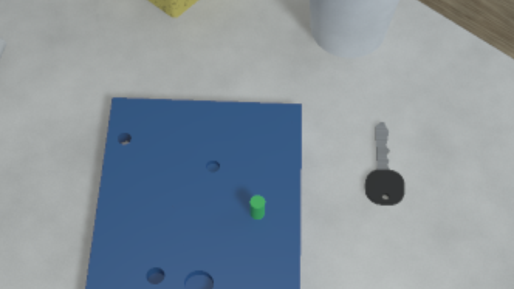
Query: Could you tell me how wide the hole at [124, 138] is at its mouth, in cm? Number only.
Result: 0.8
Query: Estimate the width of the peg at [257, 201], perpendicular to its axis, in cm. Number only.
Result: 0.8
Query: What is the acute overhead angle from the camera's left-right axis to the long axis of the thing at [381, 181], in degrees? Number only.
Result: 88
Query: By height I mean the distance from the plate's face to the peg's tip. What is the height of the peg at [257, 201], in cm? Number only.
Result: 1.3
